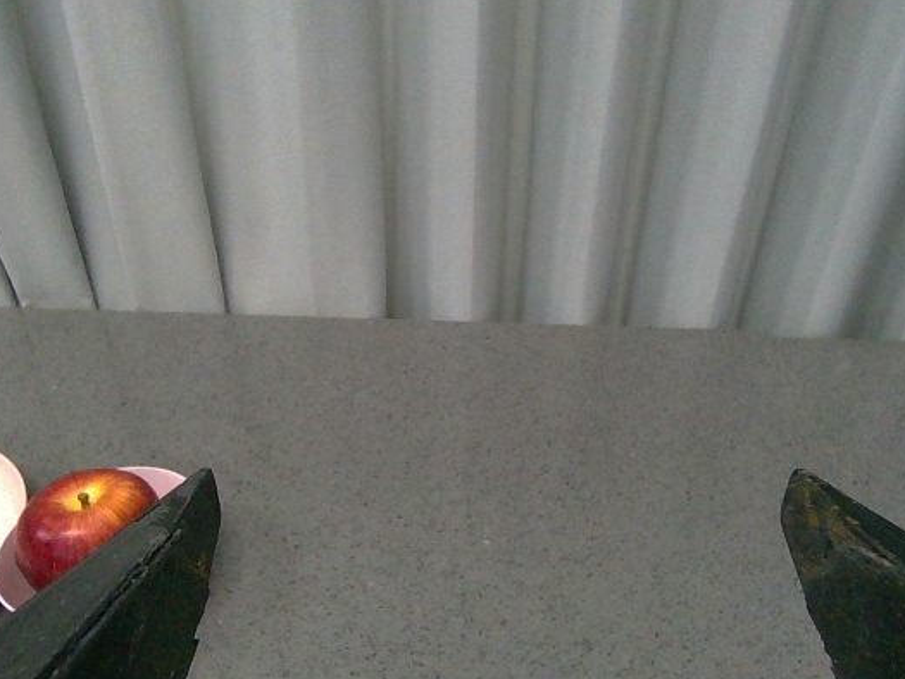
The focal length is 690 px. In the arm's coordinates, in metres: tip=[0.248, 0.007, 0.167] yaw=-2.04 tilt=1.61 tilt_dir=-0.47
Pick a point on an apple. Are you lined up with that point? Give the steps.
Apple: pixel (78, 519)
Where the gripper would land if lowered vertically: below the picture
Error right in the picture ≈ -0.209 m
Error up in the picture ≈ 0.207 m
Picture right, in the arm's axes = (cos(yaw), sin(yaw)) = (cos(-2.04), sin(-2.04)) = (-0.452, -0.892)
Picture up, in the arm's axes = (-sin(yaw), cos(yaw)) = (0.892, -0.452)
Move = error right × picture right + error up × picture up = -0.209 × (-0.452, -0.892) + 0.207 × (0.892, -0.452) = (0.279, 0.093) m
Target = tip + move = (0.248, 0.007) + (0.279, 0.093) = (0.527, 0.100) m
Distance to move = √(0.279² + 0.093²) = 0.294 m
Lined up (within 0.02 m)? 0.294 ≥ 0.02, so no
